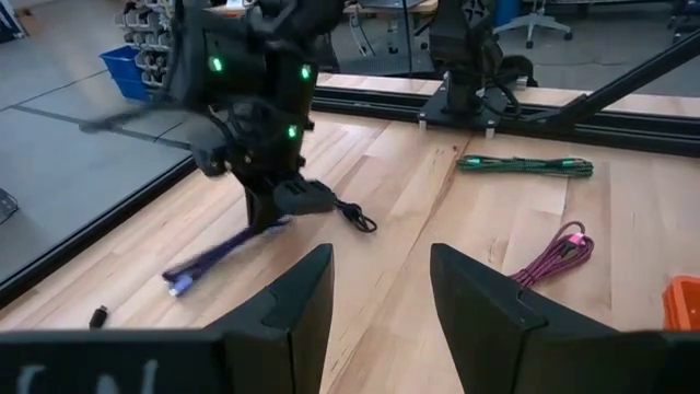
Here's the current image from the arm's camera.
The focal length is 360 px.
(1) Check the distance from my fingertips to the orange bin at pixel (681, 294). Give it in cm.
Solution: 24.3 centimetres.
